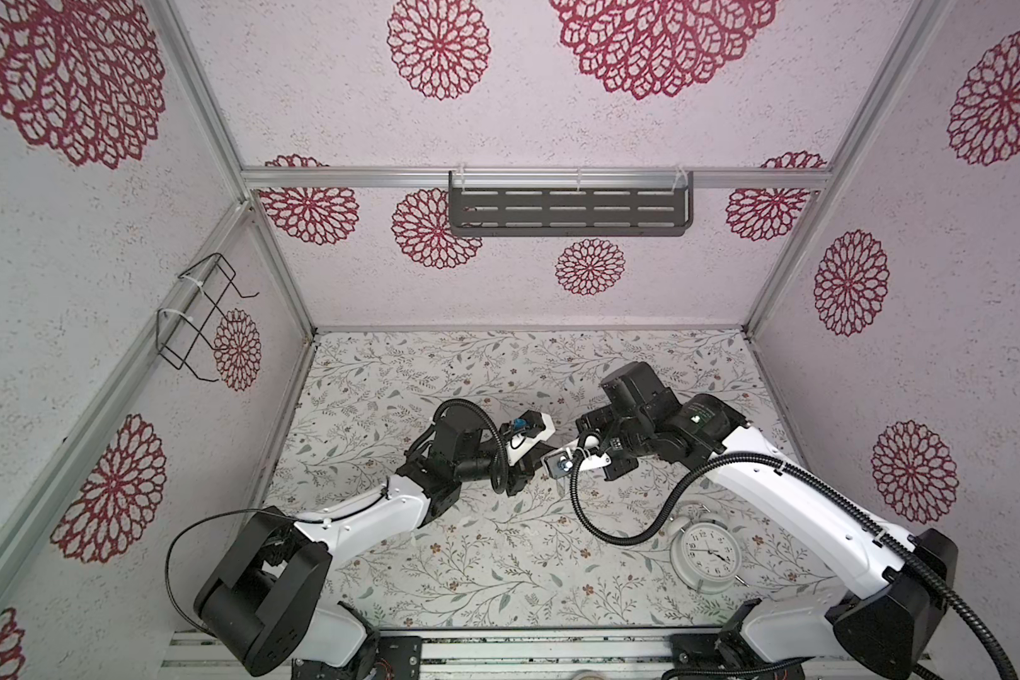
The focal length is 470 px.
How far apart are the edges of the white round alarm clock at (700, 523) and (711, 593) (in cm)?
11.4
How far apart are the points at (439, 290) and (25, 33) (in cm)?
77.0
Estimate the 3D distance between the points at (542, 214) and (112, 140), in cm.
68.7
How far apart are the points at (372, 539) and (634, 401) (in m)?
0.355
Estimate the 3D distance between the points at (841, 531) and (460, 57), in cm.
86.7
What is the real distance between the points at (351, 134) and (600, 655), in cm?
103.3
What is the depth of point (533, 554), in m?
0.872
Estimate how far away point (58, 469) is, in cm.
56.4
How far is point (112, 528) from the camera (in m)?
0.666
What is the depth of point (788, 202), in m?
1.019
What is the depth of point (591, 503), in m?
0.934
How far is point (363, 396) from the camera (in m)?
1.107
